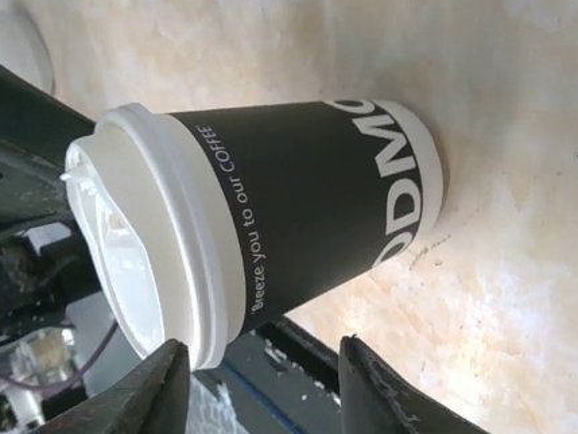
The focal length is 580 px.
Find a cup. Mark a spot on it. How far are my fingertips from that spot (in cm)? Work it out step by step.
Where the fingertips would meet: at (263, 347), depth ≈ 14.9 cm
Cup: at (241, 205), depth ≈ 16.6 cm
Forward = object depth − fingertip depth = 16.6 − 14.9 = 1.7 cm
Right of the fingertips ≈ -0.7 cm
Down from the fingertips ≈ -3.8 cm
Straight-line distance = √(forward² + right² + down²) = √(1.7² + (-0.7)² + (-3.8)²) = 4.2 cm
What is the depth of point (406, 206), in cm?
20.8
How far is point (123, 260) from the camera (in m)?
0.185
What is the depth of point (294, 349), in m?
0.379
